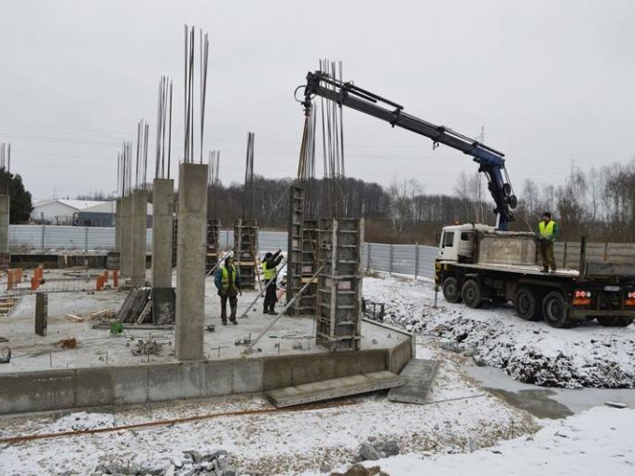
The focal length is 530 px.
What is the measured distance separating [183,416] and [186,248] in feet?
8.32

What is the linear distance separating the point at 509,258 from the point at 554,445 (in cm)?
1069

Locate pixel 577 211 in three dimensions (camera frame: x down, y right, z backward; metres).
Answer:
(-1.69, 16.90, -33.87)

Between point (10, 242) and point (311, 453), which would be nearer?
point (311, 453)

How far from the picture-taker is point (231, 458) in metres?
6.52

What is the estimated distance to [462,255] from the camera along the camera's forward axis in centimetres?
1765

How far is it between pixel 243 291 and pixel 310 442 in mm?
10787

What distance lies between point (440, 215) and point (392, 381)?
72294 millimetres

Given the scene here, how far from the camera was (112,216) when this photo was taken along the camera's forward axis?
58.5m

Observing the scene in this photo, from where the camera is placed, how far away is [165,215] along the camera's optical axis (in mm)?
12235

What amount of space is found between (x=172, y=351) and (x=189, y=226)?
7.68 ft

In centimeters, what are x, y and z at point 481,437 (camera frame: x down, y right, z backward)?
(290, 239, -760)

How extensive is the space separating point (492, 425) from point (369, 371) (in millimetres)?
2474

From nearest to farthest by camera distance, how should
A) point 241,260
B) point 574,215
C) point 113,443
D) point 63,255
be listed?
point 113,443 < point 241,260 < point 63,255 < point 574,215

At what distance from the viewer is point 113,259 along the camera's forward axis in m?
23.1

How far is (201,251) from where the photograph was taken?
846 cm

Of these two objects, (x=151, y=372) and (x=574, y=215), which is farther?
(x=574, y=215)

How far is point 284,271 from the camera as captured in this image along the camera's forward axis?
27232 millimetres

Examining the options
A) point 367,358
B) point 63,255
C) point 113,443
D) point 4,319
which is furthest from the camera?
point 63,255

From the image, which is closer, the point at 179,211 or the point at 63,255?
the point at 179,211

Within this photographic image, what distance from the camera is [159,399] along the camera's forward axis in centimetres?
815

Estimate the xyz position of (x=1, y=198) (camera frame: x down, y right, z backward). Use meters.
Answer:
(-1.60, -12.92, -21.68)

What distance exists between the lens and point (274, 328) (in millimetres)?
11531
